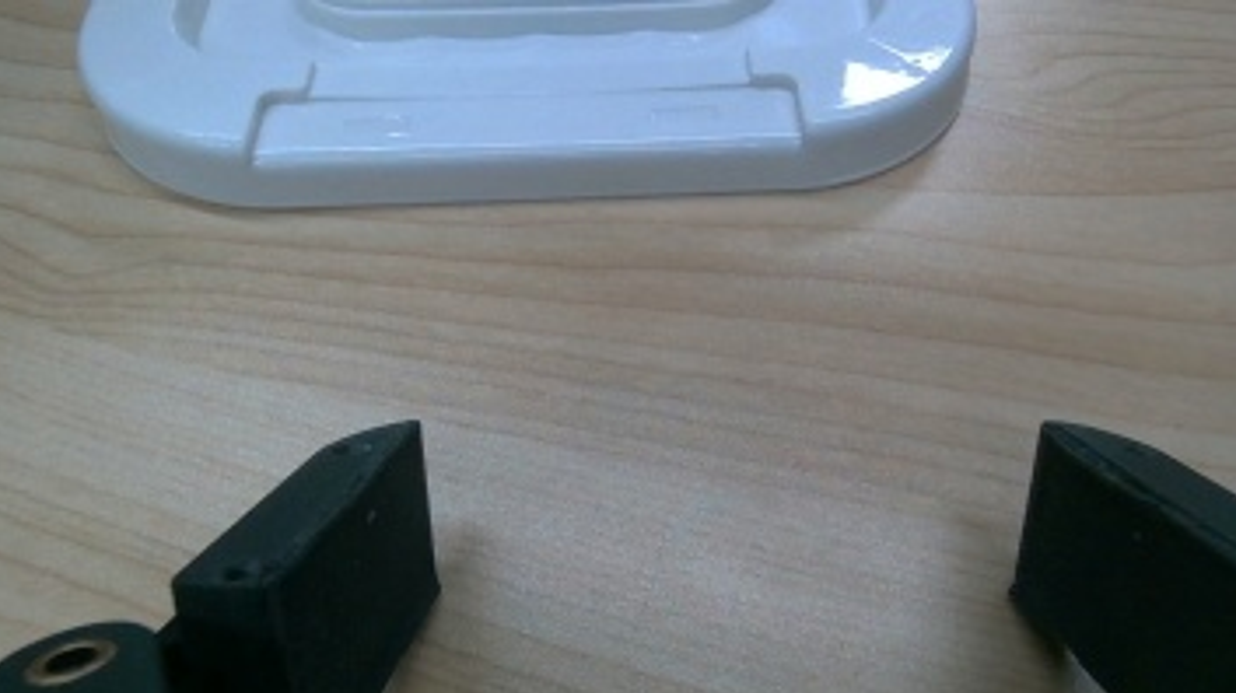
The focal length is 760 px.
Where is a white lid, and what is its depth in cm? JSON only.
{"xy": [285, 103], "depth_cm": 13.1}
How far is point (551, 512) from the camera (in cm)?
10.7
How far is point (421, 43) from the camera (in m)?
0.145
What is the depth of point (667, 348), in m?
0.120
